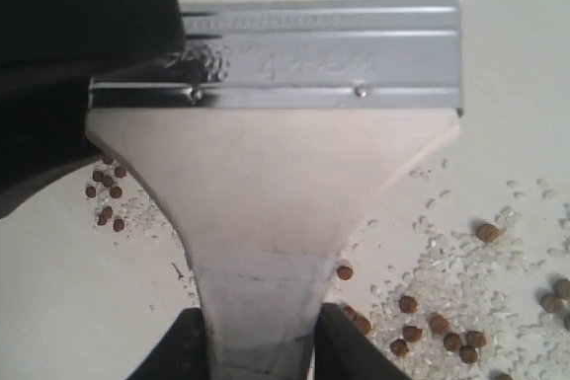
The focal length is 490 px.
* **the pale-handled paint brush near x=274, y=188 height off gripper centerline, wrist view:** 4.5 centimetres up
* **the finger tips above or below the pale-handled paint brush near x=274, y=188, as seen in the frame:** below
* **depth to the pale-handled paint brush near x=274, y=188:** 9.2 centimetres
